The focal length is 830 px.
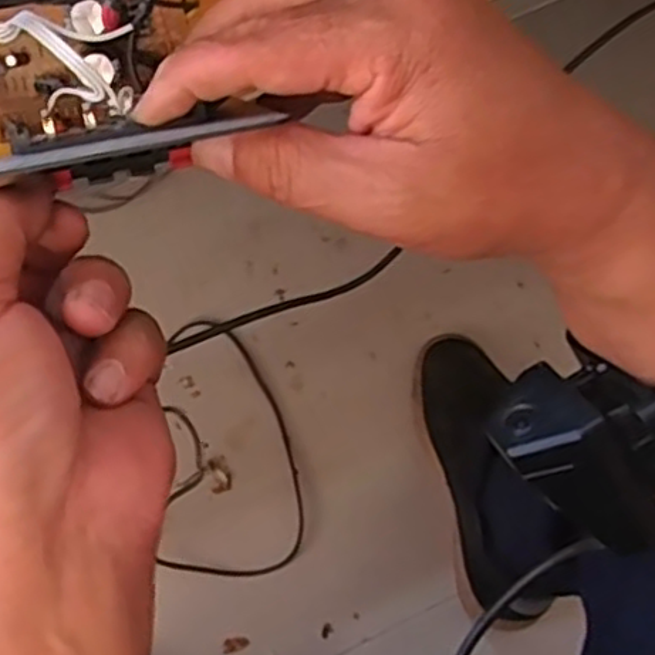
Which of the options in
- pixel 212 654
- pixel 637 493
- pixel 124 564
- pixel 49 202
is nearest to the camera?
pixel 124 564

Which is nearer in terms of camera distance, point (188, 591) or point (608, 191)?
point (608, 191)

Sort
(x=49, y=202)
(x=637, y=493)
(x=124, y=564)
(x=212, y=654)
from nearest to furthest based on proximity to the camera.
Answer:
(x=124, y=564)
(x=49, y=202)
(x=637, y=493)
(x=212, y=654)

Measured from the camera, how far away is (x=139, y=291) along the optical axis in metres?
0.791

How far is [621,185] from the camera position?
0.240 meters

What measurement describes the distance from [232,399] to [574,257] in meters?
0.616

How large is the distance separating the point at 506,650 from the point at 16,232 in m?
0.687

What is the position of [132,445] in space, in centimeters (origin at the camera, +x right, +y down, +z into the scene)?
(-5.4, 3.2, 22.3)

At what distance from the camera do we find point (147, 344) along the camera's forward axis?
24.4 centimetres

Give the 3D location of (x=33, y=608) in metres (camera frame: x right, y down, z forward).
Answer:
(-0.071, 0.067, 0.194)

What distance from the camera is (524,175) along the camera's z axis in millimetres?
228

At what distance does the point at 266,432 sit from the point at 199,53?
632 millimetres

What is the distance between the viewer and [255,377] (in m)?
0.840

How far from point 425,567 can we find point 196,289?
34.4 centimetres

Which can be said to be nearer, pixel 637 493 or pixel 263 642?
pixel 637 493

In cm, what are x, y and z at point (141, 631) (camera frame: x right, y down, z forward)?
(-5.0, 8.1, 21.9)

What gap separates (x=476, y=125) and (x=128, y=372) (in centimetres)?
11.8

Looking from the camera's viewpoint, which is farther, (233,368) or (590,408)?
(233,368)

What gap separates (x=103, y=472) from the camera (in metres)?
0.212

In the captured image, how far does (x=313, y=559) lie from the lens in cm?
81.6

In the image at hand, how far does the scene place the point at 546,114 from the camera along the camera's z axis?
0.232m

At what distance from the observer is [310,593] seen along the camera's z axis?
31.87 inches

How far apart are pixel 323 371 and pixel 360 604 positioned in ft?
0.732
